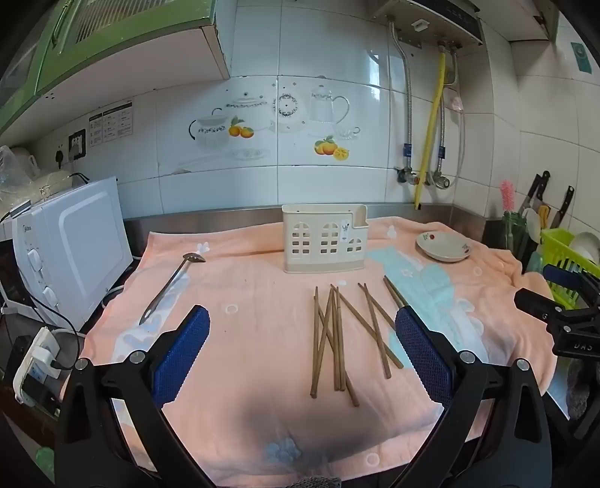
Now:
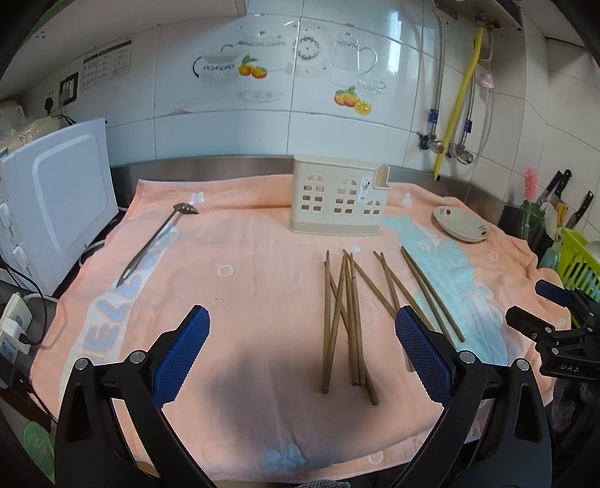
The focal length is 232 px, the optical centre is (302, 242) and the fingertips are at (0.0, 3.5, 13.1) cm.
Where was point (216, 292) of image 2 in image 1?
[224, 326]
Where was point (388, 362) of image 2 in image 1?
[368, 372]
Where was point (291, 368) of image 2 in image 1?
[287, 381]
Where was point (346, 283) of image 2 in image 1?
[332, 312]
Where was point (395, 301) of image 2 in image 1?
[375, 324]
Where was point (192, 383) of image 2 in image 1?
[208, 403]
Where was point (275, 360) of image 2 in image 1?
[273, 377]
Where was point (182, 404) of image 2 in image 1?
[199, 420]
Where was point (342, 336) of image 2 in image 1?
[328, 354]
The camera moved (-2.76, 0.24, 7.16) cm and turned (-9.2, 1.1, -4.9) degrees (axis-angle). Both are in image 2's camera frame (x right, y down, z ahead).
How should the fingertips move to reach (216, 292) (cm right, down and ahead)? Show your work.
Same point in image 1: (224, 326)
Lens distortion: too large to triangulate
Estimated depth ≈ 29.3 cm
Right of the camera ≈ -11.7 cm
Down from the camera ≈ 6.8 cm
Offset = (right, down, depth) - fingertips = (-11.7, 6.8, 29.3) - (0.0, 3.5, 13.1) = (-11.7, 3.3, 16.2) cm
Between the fingers? no
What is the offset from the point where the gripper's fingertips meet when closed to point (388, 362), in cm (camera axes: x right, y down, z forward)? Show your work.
Same point in image 1: (368, 372)
Lens distortion: too large to triangulate
Estimated depth ≈ 22.8 cm
Right of the camera ≈ 9.9 cm
Down from the camera ≈ 13.8 cm
Offset = (right, down, depth) - fingertips = (9.9, 13.8, 22.8) - (0.0, 3.5, 13.1) = (9.9, 10.3, 9.7) cm
Between the fingers? no
